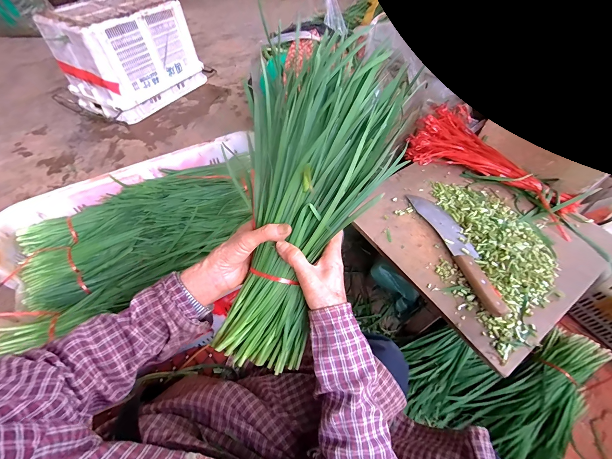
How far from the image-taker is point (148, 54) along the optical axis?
1.449 m

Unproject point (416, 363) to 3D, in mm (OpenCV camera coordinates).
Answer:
(285, 345, 688)

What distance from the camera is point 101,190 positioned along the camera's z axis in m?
0.705

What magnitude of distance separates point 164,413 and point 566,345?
0.863 metres

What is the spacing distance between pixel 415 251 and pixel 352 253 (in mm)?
421

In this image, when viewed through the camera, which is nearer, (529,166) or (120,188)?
(529,166)

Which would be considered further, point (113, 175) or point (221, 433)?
point (113, 175)

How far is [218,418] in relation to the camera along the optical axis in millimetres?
370

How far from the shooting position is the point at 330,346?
29.2cm

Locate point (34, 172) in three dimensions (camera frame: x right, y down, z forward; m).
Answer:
(-1.261, -0.264, 1.246)

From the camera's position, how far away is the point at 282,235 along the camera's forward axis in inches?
12.71

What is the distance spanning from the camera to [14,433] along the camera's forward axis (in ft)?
0.560

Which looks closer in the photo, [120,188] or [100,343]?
[100,343]

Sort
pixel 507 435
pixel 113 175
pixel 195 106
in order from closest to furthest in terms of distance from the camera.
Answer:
1. pixel 507 435
2. pixel 113 175
3. pixel 195 106

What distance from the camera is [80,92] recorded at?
1505 millimetres

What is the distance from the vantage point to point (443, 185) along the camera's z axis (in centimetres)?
65.2

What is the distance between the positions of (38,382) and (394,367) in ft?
1.346

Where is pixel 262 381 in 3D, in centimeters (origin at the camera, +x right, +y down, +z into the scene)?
(-7.0, 24.3, 42.9)

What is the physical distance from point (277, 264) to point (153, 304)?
15.0 centimetres

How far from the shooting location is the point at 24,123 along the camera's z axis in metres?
1.467

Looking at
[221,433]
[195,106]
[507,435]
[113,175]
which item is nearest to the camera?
[221,433]

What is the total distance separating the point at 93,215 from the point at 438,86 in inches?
39.41

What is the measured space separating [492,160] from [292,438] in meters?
0.717
